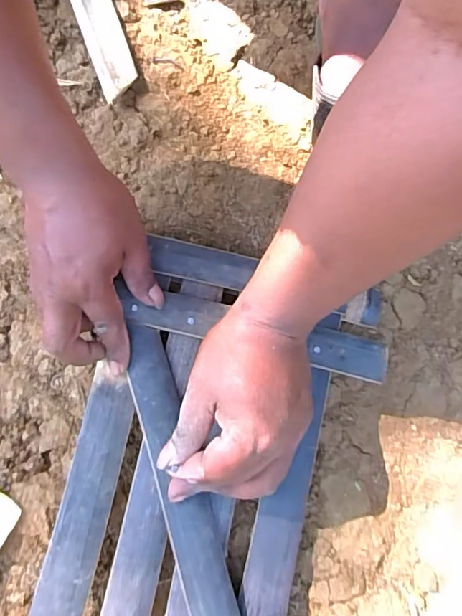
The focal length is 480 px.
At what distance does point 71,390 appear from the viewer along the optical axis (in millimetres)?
401

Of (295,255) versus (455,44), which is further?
(295,255)

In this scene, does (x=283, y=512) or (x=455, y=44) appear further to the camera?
(x=283, y=512)

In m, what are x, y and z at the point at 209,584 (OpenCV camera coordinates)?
(-0.017, 0.185, 0.377)

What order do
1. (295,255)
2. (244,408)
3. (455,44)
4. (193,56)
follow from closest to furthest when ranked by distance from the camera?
(455,44)
(295,255)
(244,408)
(193,56)

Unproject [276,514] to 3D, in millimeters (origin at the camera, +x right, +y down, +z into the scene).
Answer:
(32, 146, 392)

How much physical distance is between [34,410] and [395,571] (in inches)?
12.16

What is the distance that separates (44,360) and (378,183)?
30.5cm

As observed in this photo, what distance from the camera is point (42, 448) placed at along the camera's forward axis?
0.40 meters

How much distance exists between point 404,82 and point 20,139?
22.3cm

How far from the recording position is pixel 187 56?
1.374ft

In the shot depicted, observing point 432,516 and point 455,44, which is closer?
point 455,44

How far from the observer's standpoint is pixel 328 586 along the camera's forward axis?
0.42m

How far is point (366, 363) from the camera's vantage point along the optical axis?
0.39 m

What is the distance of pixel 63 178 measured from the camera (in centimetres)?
30.0

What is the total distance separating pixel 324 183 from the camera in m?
0.24

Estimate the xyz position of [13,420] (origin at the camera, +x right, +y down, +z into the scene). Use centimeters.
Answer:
(-17.5, 8.5, 39.7)

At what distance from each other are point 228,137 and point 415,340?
0.24 metres

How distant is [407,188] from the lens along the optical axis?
208 mm

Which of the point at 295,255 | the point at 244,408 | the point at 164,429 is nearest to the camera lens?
the point at 295,255

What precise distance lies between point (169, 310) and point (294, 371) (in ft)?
0.35

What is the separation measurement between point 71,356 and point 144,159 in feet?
0.60

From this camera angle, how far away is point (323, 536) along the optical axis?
0.41m
